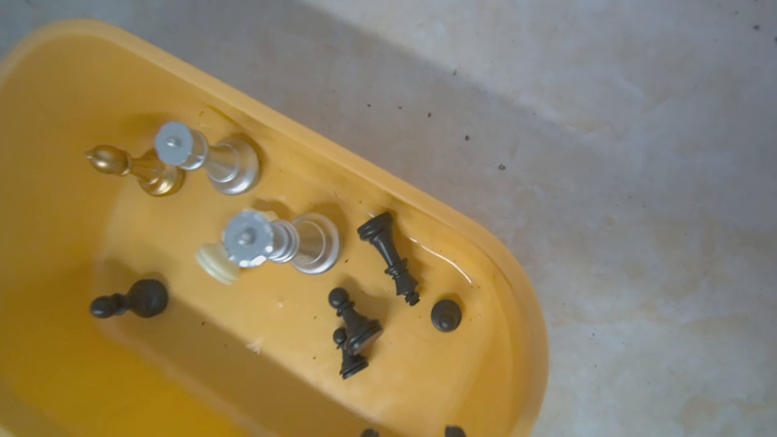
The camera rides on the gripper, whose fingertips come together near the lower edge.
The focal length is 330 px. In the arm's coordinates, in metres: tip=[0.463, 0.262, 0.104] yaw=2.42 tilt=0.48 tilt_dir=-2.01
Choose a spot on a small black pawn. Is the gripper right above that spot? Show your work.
Small black pawn: pixel (147, 296)
Going straight down, the gripper lands at: (437, 344)
Error right in the image ≈ -0.161 m
Error up in the image ≈ 0.021 m
Image right, in the arm's axes = (cos(yaw), sin(yaw)) = (cos(2.42), sin(2.42)) = (-0.751, 0.661)
Image up, in the arm's axes = (-sin(yaw), cos(yaw)) = (-0.661, -0.751)
Move = error right * image right + error up * image up = -0.161 * (-0.751, 0.661) + 0.021 * (-0.661, -0.751) = (0.107, -0.122) m
Target = tip + move = (0.463, 0.262) + (0.107, -0.122) = (0.570, 0.140) m
Length of the move = sqrt(0.107^2 + (-0.122)^2) = 0.162 m
Lined up (within 0.02 m)? 0.162 >= 0.02, so no
